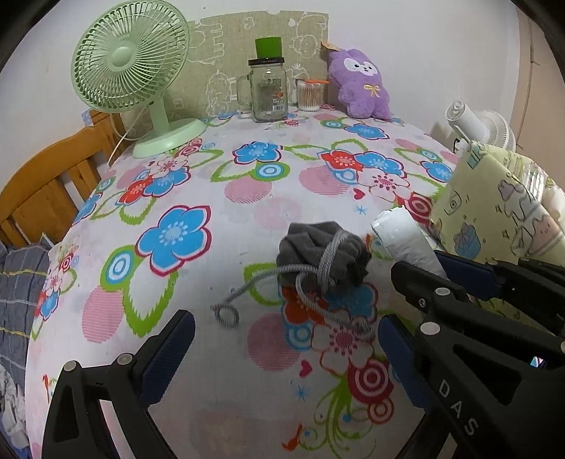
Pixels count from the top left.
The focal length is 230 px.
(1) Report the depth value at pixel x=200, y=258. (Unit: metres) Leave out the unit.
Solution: 0.179
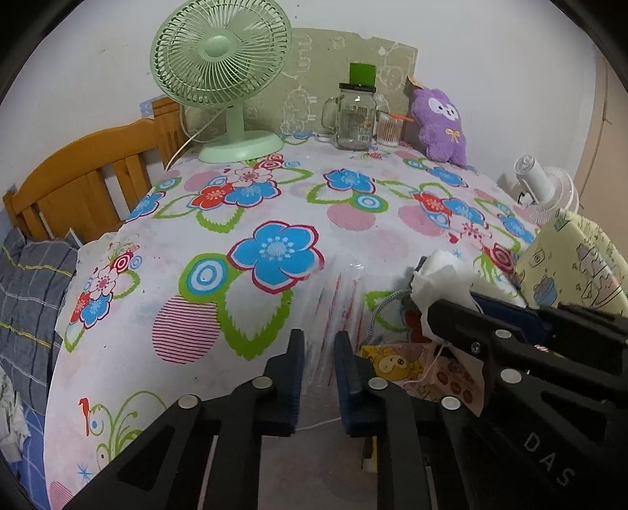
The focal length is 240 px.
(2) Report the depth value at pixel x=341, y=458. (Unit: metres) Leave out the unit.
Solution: 0.103
